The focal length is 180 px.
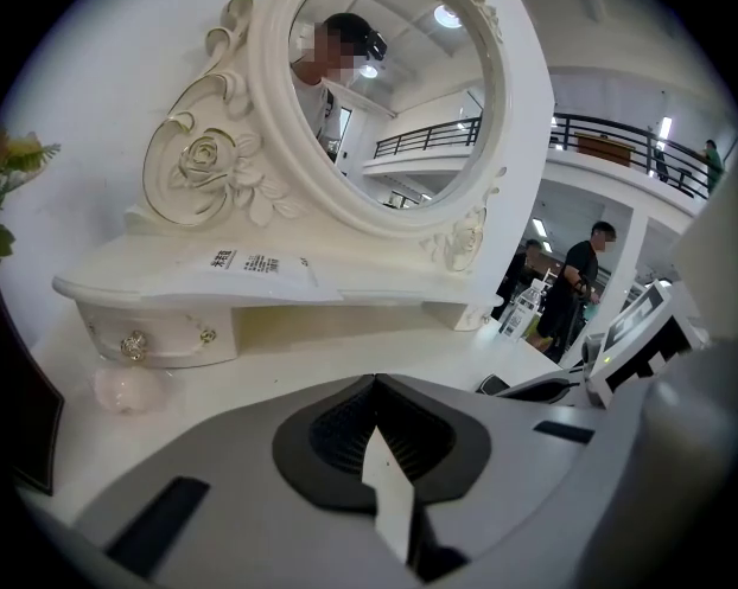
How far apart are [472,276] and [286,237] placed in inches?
20.38

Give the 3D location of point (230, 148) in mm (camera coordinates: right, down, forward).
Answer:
(-150, -157, 131)

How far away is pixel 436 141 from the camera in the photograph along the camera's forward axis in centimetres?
337.2

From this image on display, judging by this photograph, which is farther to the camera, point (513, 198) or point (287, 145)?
point (513, 198)

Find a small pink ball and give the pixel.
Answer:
(127, 388)

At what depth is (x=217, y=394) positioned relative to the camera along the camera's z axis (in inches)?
4.67

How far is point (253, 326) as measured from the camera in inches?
8.10

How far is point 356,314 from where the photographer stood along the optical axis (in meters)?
0.31

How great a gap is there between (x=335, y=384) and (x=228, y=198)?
228 millimetres

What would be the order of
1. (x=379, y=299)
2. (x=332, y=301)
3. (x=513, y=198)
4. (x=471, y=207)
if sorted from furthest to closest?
(x=513, y=198) > (x=471, y=207) > (x=379, y=299) > (x=332, y=301)

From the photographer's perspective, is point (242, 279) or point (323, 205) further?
point (323, 205)

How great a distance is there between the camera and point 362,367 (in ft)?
0.69

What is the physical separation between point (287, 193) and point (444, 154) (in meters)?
4.31

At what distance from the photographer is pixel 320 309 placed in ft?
0.95

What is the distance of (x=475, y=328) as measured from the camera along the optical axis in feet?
1.31

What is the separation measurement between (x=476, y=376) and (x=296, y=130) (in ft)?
1.37

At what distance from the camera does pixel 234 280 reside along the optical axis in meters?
0.11

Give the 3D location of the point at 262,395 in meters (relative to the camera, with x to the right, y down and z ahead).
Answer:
(-0.096, 0.092, 0.137)
